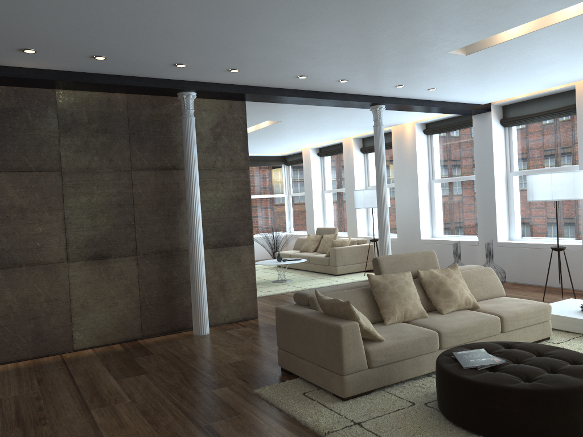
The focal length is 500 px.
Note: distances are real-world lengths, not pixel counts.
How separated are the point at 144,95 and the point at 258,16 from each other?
8.21ft

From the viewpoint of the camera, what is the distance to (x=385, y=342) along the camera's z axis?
393 centimetres

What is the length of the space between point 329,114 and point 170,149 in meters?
3.30

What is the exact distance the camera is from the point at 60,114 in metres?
5.55

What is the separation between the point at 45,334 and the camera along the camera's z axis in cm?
545

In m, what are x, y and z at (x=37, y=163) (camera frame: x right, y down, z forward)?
(-2.73, -0.60, 5.43)

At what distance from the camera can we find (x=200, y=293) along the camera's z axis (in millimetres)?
6017

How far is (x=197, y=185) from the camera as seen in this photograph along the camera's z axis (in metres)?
6.04

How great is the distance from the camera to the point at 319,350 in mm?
3922

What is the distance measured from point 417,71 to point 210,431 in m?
4.60

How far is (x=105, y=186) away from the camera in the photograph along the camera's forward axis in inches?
227

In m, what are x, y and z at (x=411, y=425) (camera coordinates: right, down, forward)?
(0.77, 1.33, 3.25)

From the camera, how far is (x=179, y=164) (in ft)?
20.4

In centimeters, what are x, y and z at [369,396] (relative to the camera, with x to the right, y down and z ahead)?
(58, 133, 377)

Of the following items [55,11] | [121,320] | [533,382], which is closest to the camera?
[533,382]

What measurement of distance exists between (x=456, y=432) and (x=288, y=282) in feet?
21.8

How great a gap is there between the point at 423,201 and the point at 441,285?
5561mm

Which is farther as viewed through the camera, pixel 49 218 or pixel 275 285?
pixel 275 285

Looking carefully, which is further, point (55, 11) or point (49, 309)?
point (49, 309)

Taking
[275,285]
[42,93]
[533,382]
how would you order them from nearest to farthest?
[533,382], [42,93], [275,285]

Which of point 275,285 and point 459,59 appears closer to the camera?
point 459,59

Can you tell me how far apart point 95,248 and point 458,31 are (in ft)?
14.5

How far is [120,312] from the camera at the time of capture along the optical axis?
5.85 meters
